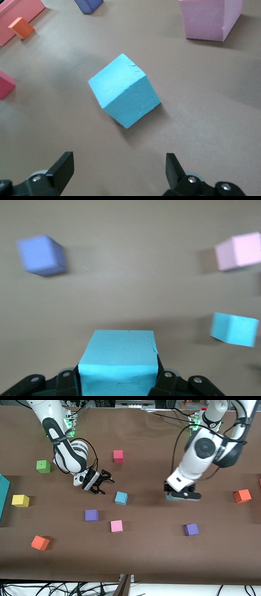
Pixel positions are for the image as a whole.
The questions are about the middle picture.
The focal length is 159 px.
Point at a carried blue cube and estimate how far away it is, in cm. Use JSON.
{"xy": [118, 363], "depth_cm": 11.9}
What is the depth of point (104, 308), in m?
0.37
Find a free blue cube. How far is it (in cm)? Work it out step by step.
Pixel: (234, 328)
Edges: (231, 344), (236, 315)
Apparent size = √((236 - 231)² + (344 - 315)²) = 29 px
True size ≈ 6.1 cm
Depth = focal length · true size / apparent size = 159 · 6.1 / 29 = 33.4 cm
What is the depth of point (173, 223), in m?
0.37
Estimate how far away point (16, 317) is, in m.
0.36
